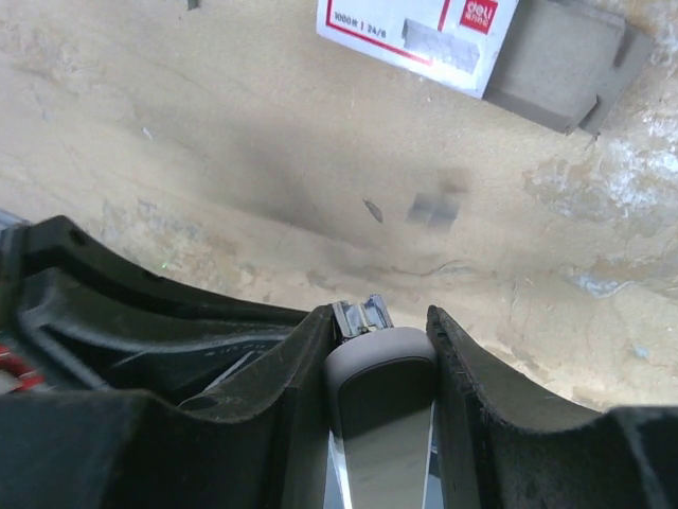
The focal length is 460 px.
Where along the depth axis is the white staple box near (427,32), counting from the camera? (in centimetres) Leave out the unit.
15.4
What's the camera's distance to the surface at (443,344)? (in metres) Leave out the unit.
0.106
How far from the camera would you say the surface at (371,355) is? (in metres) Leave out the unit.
0.104
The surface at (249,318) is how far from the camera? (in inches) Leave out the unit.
8.3
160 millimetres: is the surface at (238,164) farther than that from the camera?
Yep
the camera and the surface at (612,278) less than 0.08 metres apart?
Nope
